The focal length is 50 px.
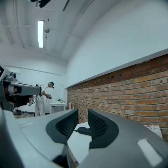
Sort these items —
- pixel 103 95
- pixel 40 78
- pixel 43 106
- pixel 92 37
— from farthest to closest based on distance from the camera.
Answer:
pixel 40 78, pixel 43 106, pixel 92 37, pixel 103 95

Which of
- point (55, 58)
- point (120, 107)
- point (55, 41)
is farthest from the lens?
point (55, 58)

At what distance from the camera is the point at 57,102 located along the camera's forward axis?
192.5 centimetres

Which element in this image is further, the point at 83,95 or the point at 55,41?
the point at 55,41

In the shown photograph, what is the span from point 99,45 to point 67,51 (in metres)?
2.138

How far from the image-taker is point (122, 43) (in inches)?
17.61

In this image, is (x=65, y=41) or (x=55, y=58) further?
(x=55, y=58)

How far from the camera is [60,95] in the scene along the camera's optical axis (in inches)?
102.07

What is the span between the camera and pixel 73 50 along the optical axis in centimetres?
227.7

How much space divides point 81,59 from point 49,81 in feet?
6.930

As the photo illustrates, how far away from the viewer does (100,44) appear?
2.552ft

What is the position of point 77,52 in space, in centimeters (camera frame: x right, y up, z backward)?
(-22.3, 112.3, -171.3)

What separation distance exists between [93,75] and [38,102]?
6.013ft

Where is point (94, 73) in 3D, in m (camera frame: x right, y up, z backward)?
(0.176, 0.165, -0.839)

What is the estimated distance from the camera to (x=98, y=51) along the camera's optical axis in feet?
2.623

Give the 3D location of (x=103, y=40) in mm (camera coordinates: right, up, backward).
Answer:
(333, 752, -726)

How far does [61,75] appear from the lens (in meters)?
2.803

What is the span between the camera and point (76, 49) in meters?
1.949

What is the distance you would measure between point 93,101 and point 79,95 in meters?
0.604

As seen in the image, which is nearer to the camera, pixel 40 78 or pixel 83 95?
pixel 83 95

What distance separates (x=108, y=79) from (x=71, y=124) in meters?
0.805

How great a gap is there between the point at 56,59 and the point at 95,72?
290.3cm

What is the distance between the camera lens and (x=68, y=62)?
2.710 m
